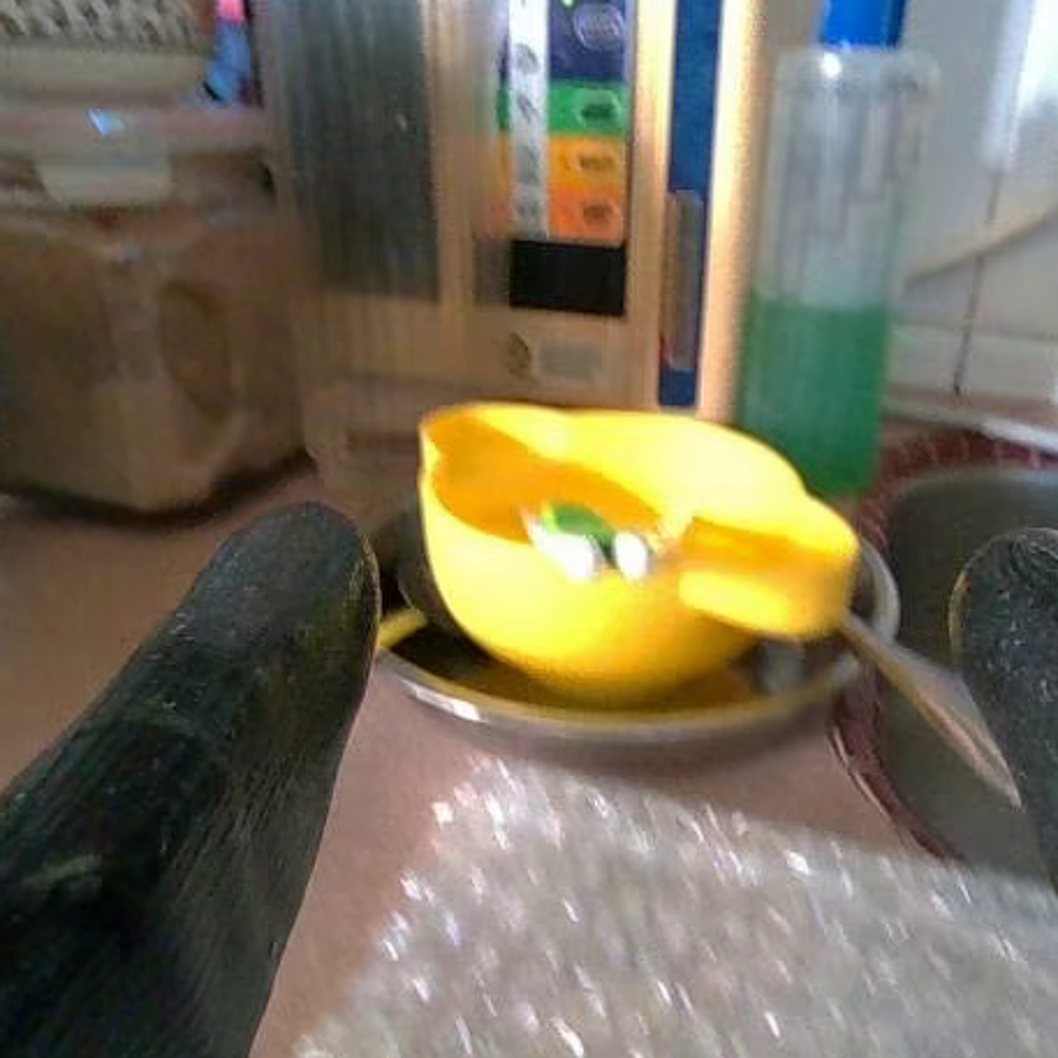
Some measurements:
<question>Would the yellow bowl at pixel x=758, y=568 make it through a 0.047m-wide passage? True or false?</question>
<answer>False.</answer>
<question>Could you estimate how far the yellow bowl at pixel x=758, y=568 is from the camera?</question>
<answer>8.8in.</answer>
